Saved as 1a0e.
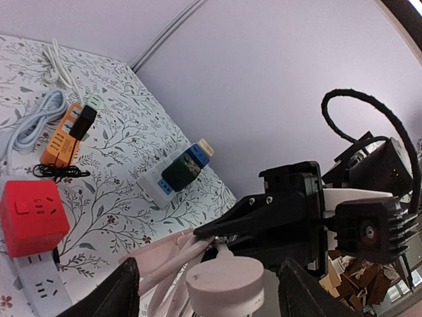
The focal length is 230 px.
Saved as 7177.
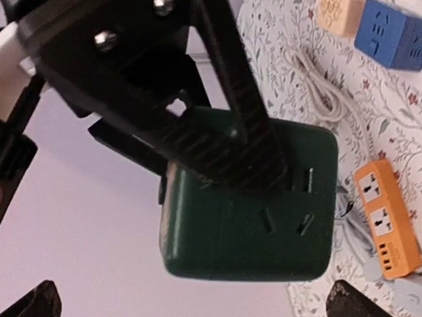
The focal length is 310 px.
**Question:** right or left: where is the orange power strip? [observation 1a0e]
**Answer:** Left

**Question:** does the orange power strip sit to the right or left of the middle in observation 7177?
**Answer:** Right

